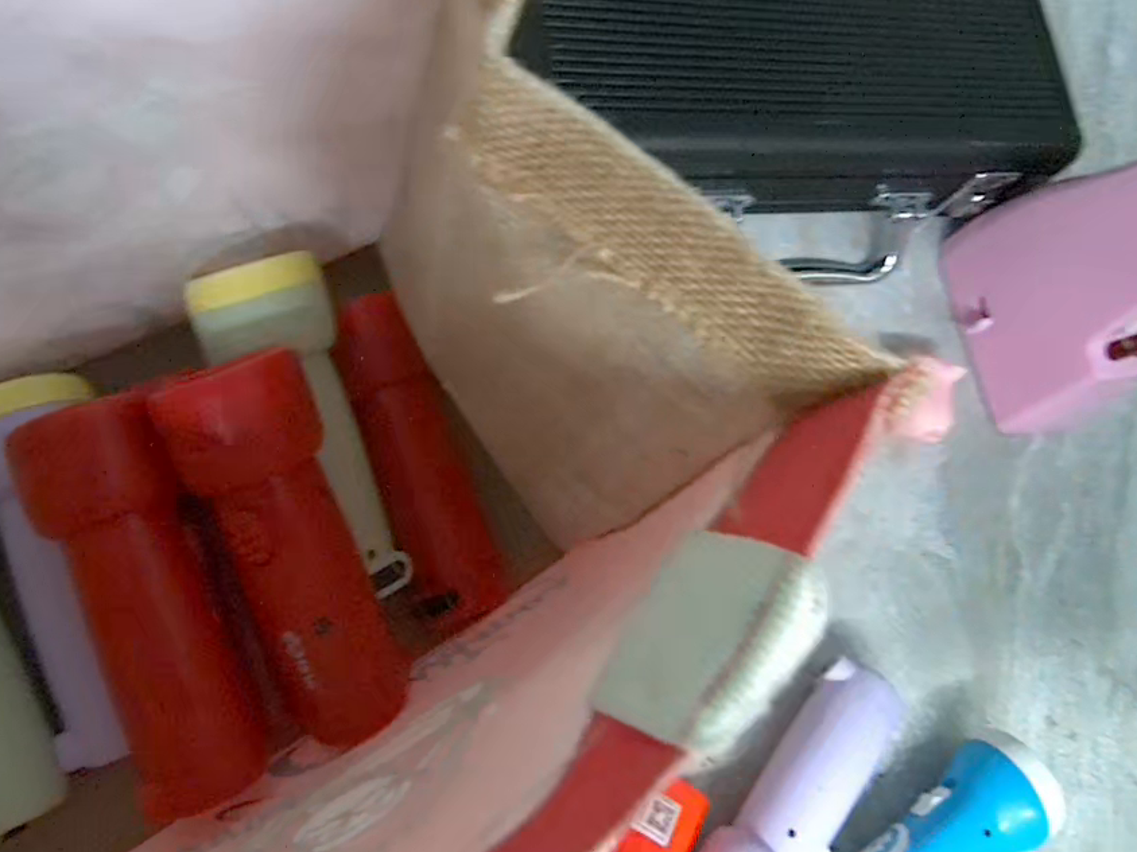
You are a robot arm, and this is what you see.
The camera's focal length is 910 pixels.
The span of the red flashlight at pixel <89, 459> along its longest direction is 12 centimeters.
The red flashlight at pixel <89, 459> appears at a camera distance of 27 centimeters.
